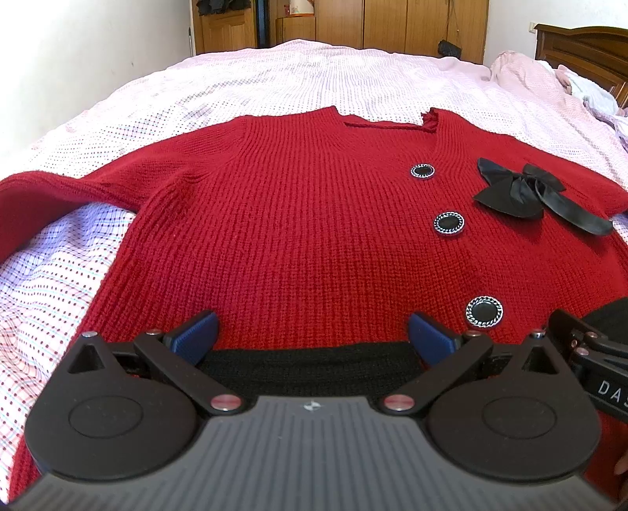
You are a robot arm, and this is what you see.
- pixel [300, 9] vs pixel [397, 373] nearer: pixel [397, 373]
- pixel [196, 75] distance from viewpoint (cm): 69.1
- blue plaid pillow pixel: Blue plaid pillow not found
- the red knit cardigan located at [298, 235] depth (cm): 18.5
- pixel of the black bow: [526, 194]
